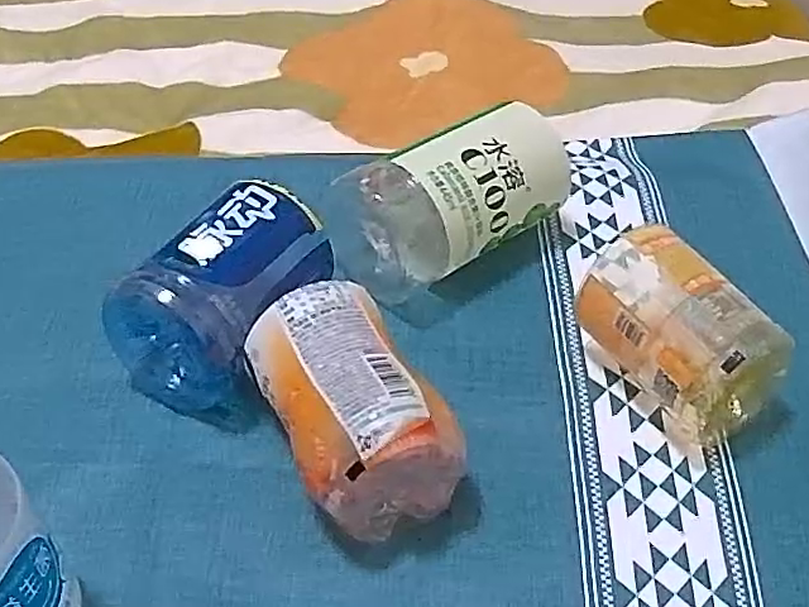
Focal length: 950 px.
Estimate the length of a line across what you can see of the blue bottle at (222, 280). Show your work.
Real span ≈ 10.4 cm
Opposite edges: (140, 392), (288, 192)
Span in the image = √((288 − 140)² + (392 − 192)²) = 249 px
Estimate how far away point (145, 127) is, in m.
0.838
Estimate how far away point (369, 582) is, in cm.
34.1
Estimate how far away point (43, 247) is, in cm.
46.4
